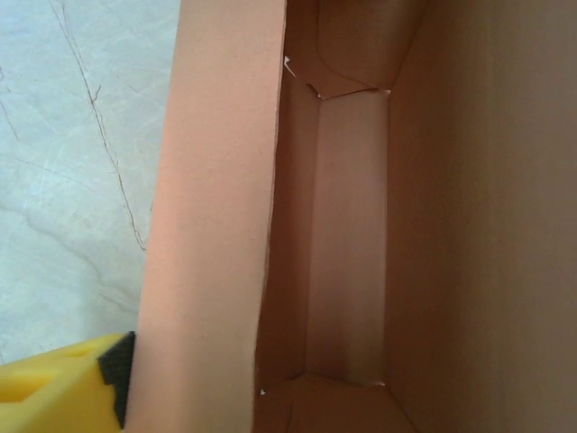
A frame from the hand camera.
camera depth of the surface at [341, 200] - 17.0cm
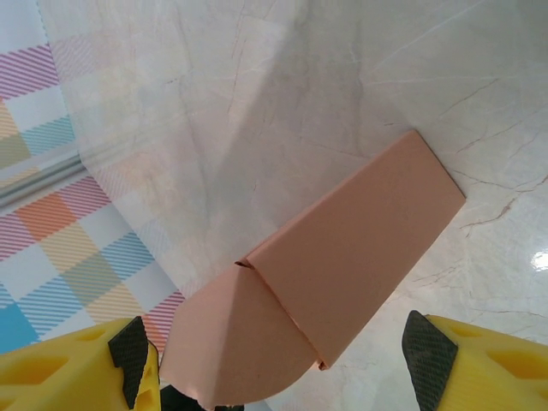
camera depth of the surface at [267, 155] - 23.9cm
